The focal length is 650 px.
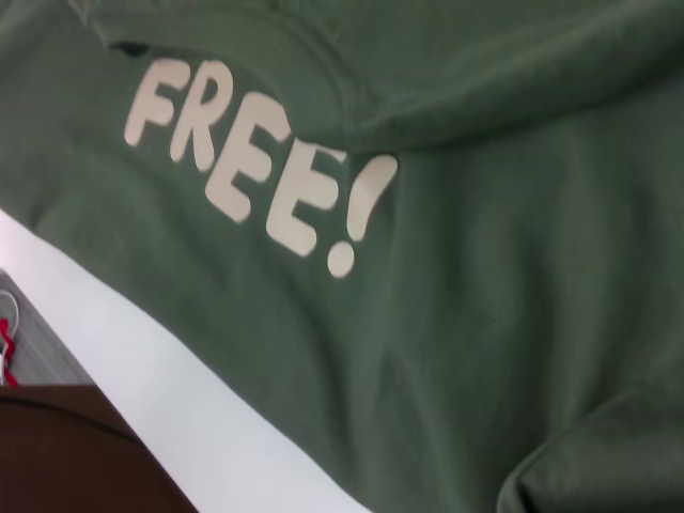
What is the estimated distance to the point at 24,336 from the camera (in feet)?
6.206

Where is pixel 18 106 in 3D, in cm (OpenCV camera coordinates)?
(-22.2, -10.2, 44.0)

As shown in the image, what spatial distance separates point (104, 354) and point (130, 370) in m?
0.026

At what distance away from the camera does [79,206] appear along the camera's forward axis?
38.6 centimetres

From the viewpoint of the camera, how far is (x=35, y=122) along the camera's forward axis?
42.4 cm

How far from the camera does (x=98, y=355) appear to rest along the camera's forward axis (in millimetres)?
356

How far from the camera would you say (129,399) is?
336 mm

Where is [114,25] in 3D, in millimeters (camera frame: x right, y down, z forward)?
(-137, -137, 384)

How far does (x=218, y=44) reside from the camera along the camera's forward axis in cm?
32.9

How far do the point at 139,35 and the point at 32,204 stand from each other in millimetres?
132

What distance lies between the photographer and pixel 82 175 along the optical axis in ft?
1.275

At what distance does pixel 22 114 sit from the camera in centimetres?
43.5

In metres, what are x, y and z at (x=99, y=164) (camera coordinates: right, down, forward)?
(-0.144, -0.055, 0.379)

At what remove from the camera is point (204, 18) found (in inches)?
13.38

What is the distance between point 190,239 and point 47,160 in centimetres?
14.9
